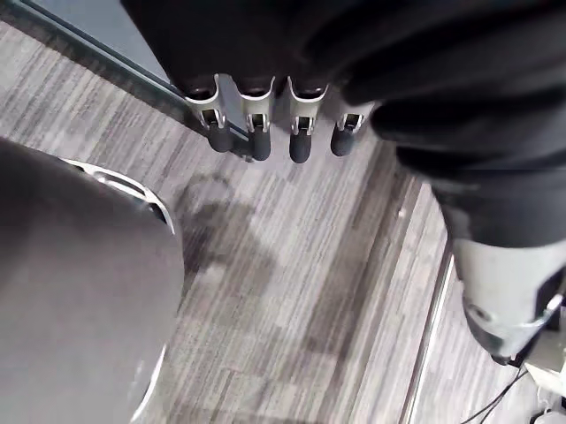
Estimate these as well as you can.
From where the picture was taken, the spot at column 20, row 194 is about 0.104 m away.
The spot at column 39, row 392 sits 0.101 m from the camera.
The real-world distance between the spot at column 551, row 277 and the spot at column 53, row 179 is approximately 0.204 m.
